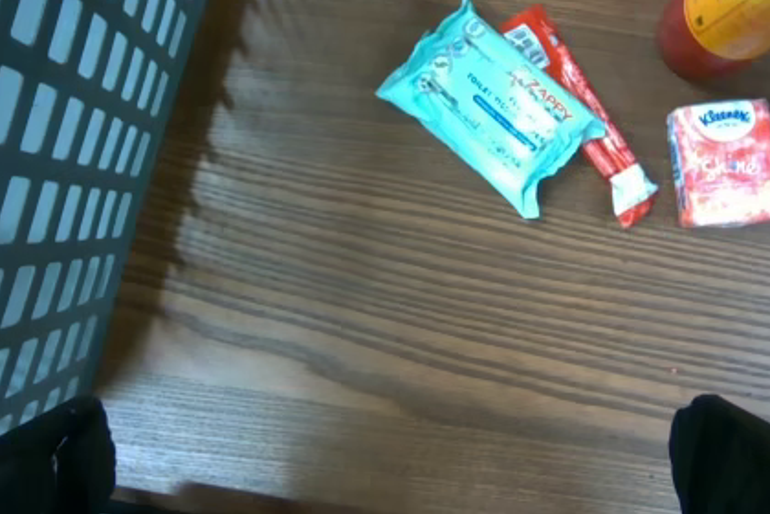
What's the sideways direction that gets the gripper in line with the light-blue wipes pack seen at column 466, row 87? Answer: Right.
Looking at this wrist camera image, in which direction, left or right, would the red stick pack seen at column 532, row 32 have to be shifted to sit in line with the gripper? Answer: Left.
